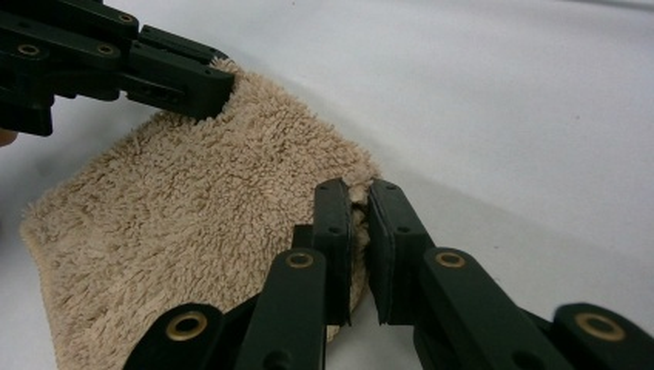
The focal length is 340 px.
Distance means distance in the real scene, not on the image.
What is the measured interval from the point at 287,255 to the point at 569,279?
0.264 ft

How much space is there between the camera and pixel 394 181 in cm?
12.2

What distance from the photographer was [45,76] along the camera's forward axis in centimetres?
11.3

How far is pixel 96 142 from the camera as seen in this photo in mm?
196

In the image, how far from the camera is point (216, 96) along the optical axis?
0.465ft

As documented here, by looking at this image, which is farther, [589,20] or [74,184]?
[74,184]

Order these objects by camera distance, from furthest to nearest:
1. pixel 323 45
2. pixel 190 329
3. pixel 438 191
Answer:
1. pixel 323 45
2. pixel 438 191
3. pixel 190 329

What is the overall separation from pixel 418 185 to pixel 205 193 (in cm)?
7.9

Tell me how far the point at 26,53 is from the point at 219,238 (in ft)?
0.285

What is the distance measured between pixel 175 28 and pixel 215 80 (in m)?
0.120

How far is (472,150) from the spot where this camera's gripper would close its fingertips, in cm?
4.8

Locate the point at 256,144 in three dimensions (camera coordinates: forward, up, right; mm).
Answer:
(132, 16, -27)

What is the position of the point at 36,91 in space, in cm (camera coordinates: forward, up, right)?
(11.6, 3.3, -10.1)

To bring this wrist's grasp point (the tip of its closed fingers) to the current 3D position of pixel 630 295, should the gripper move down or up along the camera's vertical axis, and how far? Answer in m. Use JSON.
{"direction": "down", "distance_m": 0.020}

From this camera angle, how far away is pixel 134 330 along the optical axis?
0.103 metres

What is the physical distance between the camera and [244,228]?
0.110m

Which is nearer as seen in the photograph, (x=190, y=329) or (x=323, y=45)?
(x=190, y=329)

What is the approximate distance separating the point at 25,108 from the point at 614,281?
0.672ft

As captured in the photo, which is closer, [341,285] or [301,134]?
[341,285]

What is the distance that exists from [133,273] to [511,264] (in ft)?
0.410

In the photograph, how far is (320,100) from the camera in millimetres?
151

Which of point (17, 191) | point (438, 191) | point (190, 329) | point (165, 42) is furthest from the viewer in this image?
point (17, 191)

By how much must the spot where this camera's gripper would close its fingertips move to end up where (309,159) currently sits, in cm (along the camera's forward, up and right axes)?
(0.6, 1.7, -1.5)

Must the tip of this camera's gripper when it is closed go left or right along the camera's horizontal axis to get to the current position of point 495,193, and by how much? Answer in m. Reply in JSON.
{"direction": "right", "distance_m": 0.047}

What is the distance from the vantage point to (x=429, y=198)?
0.116 meters

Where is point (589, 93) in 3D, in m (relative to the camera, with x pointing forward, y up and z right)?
(0.112, 0.031, 0.090)

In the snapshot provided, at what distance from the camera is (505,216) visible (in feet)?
0.344
